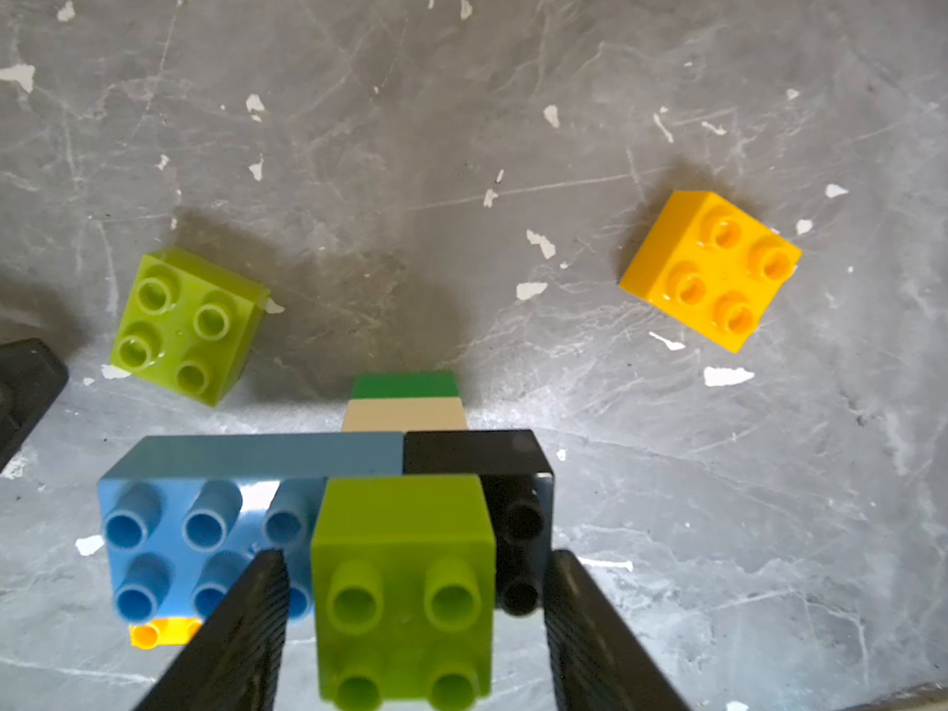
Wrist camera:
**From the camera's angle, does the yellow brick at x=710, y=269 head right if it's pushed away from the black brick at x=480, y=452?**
yes

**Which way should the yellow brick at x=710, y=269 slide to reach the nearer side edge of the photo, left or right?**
right

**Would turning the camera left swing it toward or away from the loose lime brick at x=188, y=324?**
toward

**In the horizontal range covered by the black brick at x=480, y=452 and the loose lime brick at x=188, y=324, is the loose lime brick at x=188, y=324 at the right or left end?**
left

